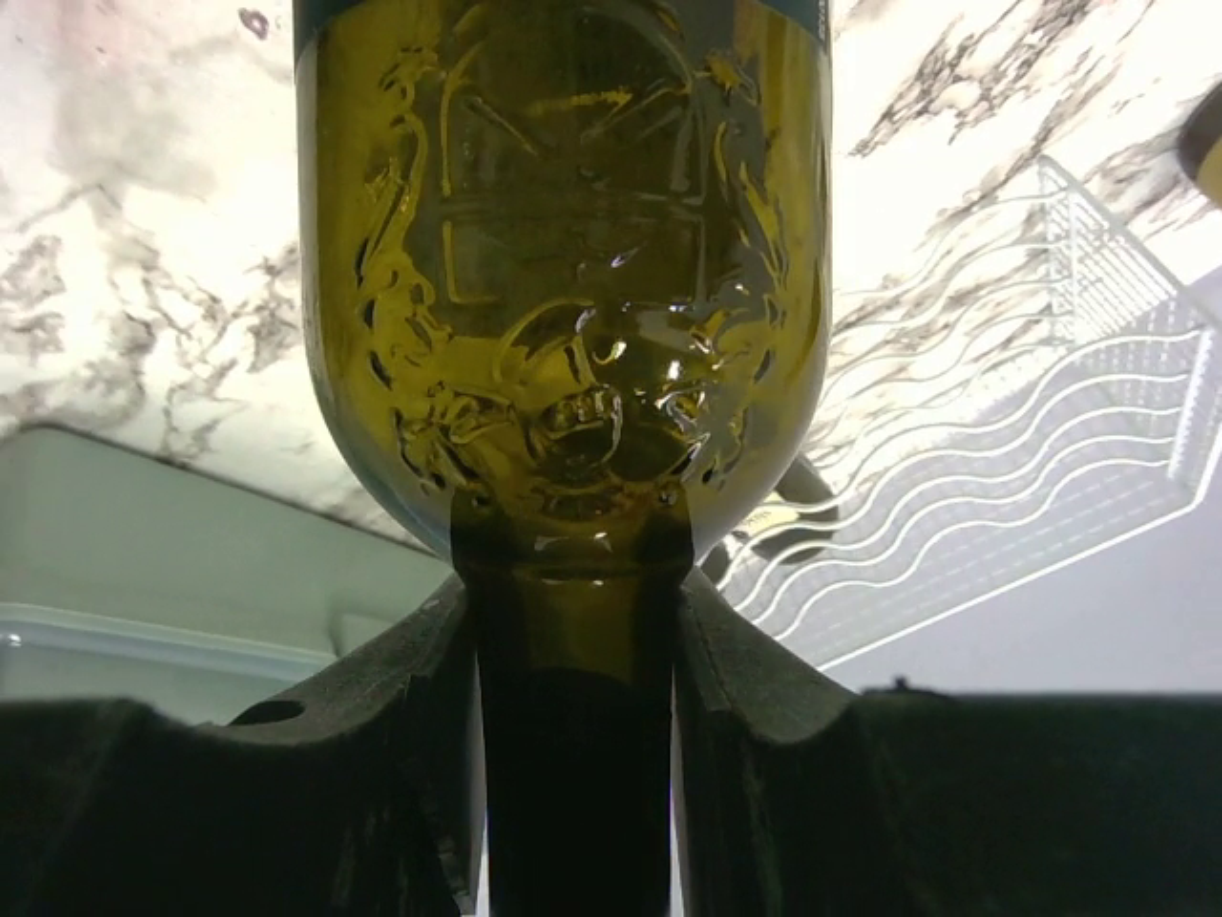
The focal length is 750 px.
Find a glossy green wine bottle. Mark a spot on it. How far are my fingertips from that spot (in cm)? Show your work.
Where the fingertips would meet: at (587, 562), depth ≈ 14.9 cm
Glossy green wine bottle: at (566, 228), depth ≈ 7.7 cm
Ahead = object depth − fingertip depth = 7.7 − 14.9 = -7.2 cm
Right of the fingertips ≈ 0.1 cm
Down from the fingertips ≈ -4.4 cm
Straight-line distance = √(ahead² + right² + down²) = √((-7.2)² + 0.1² + (-4.4)²) = 8.4 cm
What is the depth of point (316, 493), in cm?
46.4
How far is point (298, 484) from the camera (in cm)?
45.2
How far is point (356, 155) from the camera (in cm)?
8.2
